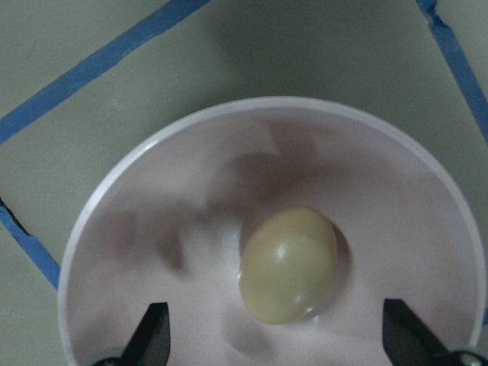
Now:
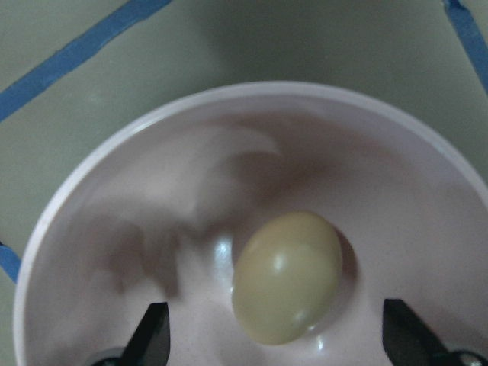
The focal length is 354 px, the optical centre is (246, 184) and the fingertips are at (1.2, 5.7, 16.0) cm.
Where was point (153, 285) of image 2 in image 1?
[168, 271]
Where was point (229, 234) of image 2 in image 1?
[236, 226]
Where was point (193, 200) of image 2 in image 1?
[203, 195]
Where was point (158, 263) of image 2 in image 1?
[173, 252]
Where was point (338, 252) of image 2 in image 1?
[334, 243]
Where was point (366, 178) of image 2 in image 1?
[357, 178]
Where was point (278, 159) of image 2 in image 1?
[280, 160]
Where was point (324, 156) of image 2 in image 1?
[321, 158]
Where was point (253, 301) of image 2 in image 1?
[259, 284]
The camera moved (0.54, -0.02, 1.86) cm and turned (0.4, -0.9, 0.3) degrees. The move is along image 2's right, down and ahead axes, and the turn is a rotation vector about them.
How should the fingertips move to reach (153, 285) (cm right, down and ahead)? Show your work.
Match in image 1: (168, 271)
Lens distortion: small
Corrected for the turn = (168, 271) rotated by (-0.4, 0.9, -0.3) degrees = (174, 274)
Parallax in x = 174 - 153 = 21 px
Pixels from centre = 174 - 246 = -72 px
Depth = (focal length * move right - pixels from centre * move ahead) / parallax = (354 * 0.54 - (-72) * 1.86) / 21 = (191.16 - (-133.92)) / 21 = 325.08 / 21 = 15.5 cm
Right of the camera = (x - centre x) * depth / focal length = (153 - 246) * 15.5 / 354 = -4.1 cm
Down from the camera = (y - centre y) * depth / focal length = (285 - 184) * 15.5 / 354 = 4.4 cm
Offset = (right, down, depth) - fingertips = (-4.1, 4.4, 15.5) - (1.2, 5.7, 16.0) = (-5.3, -1.3, -0.5) cm
Between the fingers? no
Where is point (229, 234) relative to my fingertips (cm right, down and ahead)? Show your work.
Match in image 1: (236, 226)
Lens distortion: small, but the parallax is too slight for a reliable depth
Estimated depth: about 16.7 cm
Right of the camera = (x - centre x) * depth / focal length = (229 - 246) * 16.7 / 354 = -0.8 cm
Down from the camera = (y - centre y) * depth / focal length = (234 - 184) * 16.7 / 354 = 2.4 cm
Offset = (right, down, depth) - fingertips = (-0.8, 2.4, 16.7) - (1.2, 5.7, 16.0) = (-2.0, -3.3, 0.7) cm
Between the fingers? no
